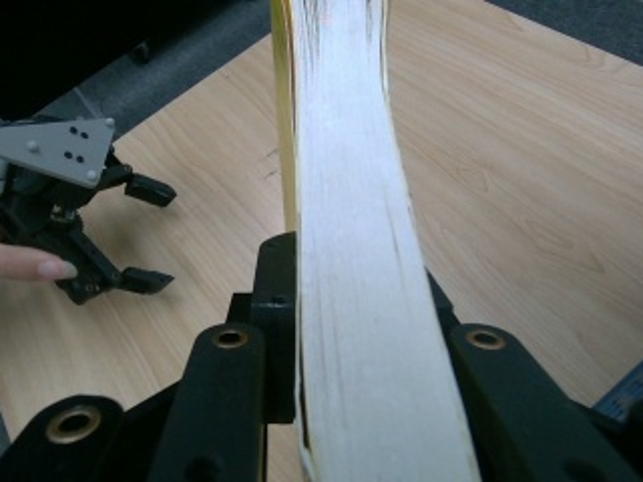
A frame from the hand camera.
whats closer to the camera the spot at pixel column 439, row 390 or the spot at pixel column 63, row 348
spot at pixel column 439, row 390

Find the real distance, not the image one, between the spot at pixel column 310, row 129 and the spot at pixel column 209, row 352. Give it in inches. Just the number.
2.0

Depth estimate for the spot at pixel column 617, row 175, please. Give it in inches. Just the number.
13.8

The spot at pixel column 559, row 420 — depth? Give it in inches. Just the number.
2.3

